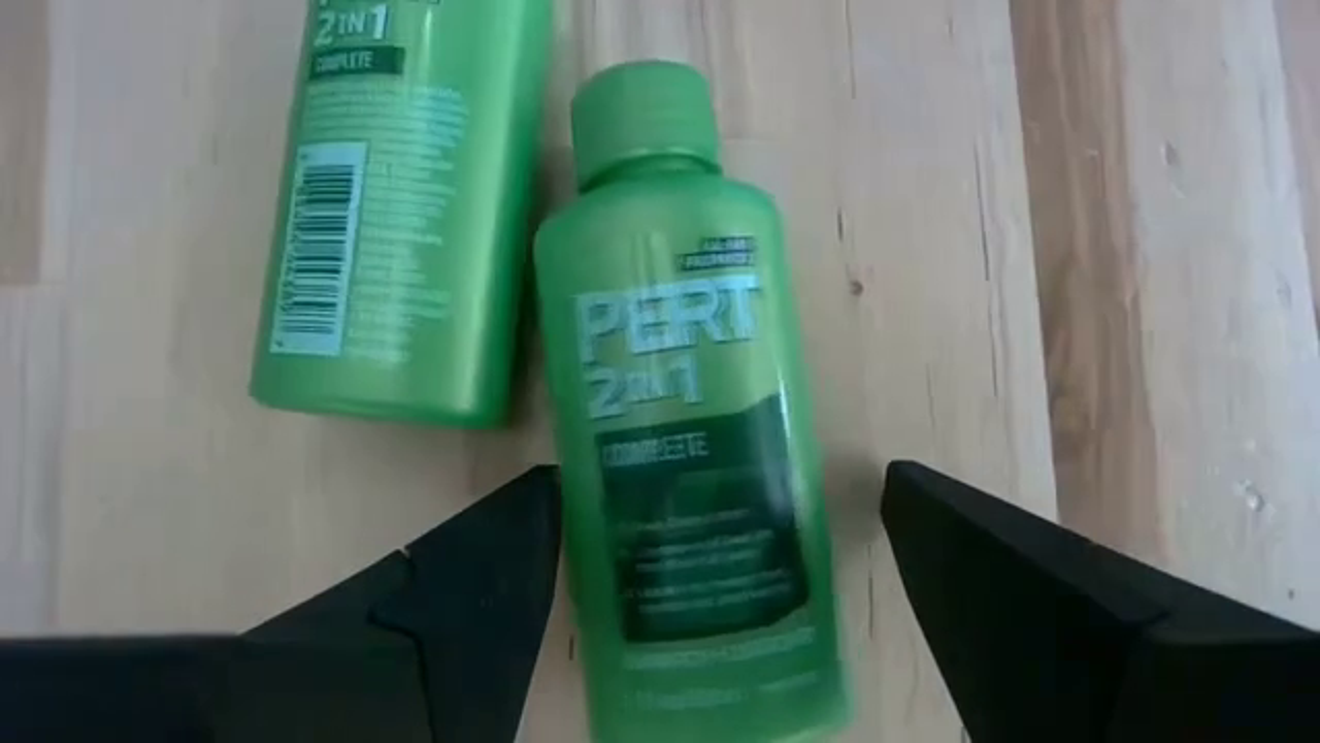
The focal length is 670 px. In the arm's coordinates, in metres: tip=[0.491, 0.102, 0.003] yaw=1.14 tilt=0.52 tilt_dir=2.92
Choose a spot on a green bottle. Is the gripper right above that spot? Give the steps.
Green bottle: at (694, 508)
Spot straight below the gripper: (739, 485)
Gap right in the picture ~ -0.005 m
Gap up in the picture ~ -0.003 m
Picture right, in the arm's axes = (cos(yaw), sin(yaw)) = (cos(1.14), sin(1.14)) = (0.418, 0.909)
Picture up, in the arm's axes = (-sin(yaw), cos(yaw)) = (-0.909, 0.418)
Move = gap right * picture right + gap up * picture up = -0.005 * (0.418, 0.909) + (-0.003) * (-0.909, 0.418) = (0.001, -0.006) m
New position = tip + move = (0.491, 0.102) + (0.001, -0.006) = (0.492, 0.096) m
Distance to move = sqrt(0.001**2 + (-0.006)**2) = 0.006 m
Lined up (within 0.02 m)? 0.006 < 0.02, so yes
